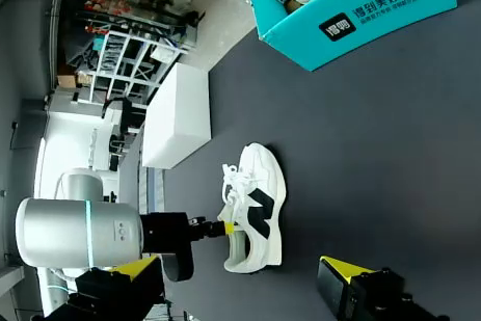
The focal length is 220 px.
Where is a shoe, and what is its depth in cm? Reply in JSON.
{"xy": [254, 199], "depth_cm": 44.9}
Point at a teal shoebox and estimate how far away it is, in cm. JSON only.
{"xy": [323, 39], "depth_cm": 32.6}
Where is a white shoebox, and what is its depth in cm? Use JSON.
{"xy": [178, 128], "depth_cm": 65.0}
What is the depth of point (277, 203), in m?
0.460
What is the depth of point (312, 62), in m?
0.395
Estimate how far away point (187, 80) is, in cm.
71.2
